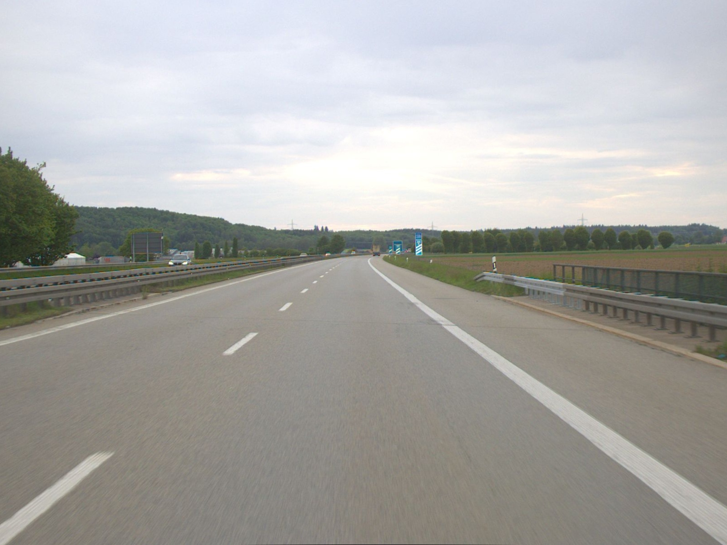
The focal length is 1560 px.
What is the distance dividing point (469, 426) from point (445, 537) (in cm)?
561

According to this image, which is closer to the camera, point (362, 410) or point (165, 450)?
point (165, 450)

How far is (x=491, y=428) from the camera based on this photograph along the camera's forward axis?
13739 mm

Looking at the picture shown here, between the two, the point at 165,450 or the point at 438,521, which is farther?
the point at 165,450

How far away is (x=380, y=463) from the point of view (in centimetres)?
1143

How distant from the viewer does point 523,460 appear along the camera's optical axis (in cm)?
1161

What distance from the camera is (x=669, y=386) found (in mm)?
18120

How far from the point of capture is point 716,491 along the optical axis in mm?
10171

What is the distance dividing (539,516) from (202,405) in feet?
23.1

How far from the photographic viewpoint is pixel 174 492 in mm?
9934

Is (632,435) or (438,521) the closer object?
(438,521)

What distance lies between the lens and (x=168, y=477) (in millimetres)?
10673

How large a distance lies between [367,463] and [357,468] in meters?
0.21

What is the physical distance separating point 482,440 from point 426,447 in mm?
689

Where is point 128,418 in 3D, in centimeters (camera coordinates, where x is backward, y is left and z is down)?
(-1436, 216, 134)

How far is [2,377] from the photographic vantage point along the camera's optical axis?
19.1 meters

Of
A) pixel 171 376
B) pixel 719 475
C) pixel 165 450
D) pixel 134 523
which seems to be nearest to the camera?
pixel 134 523

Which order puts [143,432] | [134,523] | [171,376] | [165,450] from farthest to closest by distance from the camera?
[171,376] > [143,432] > [165,450] > [134,523]

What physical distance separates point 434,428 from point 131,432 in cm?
263

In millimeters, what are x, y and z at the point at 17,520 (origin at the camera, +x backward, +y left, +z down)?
(-8890, 1975, 1405)

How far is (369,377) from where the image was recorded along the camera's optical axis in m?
19.4

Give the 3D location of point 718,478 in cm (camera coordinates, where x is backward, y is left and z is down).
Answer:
(-1070, -244, 140)

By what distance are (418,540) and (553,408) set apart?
733 cm
